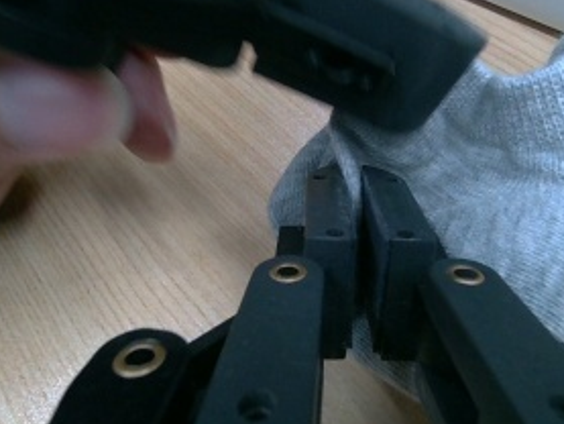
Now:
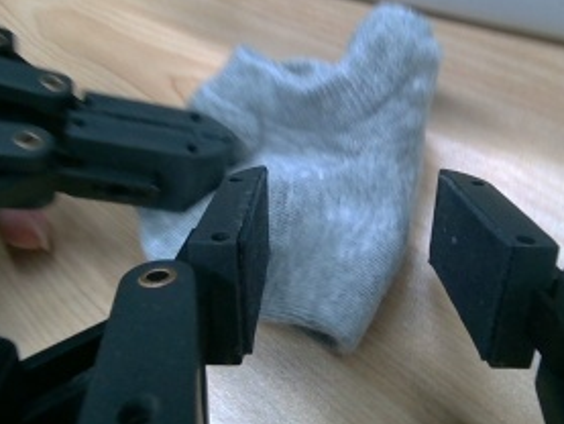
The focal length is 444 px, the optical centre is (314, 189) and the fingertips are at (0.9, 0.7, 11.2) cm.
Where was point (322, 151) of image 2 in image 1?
[507, 177]
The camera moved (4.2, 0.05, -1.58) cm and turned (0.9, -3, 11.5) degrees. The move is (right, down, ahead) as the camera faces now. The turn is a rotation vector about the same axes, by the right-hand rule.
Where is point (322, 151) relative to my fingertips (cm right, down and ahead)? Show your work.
In image 1: (507, 177)
Lens distortion: small
With the camera's turn undone = (507, 177) rotated by (-0.9, 3, -11.5) degrees = (529, 142)
Disparity in x = 529 - 322 = 207 px
Pixels from centre = 529 - 314 = 215 px
Depth = (focal length · move right - pixels from centre · move ahead) / disparity = (444 · 4.2 - 215 · (-1.58)) / 207 = (1864.8 - (-339.7)) / 207 = 2204.5 / 207 = 10.6 cm
Right of the camera = (x - centre x) · depth / focal length = (322 - 314) · 10.6 / 444 = 0.2 cm
Down from the camera = (y - centre y) · depth / focal length = (151 - 189) · 10.6 / 444 = -0.9 cm
Offset = (right, down, depth) - fingertips = (0.2, -0.9, 10.6) - (0.9, 0.7, 11.2) = (-0.7, -1.6, -0.6) cm
Between the fingers? maybe
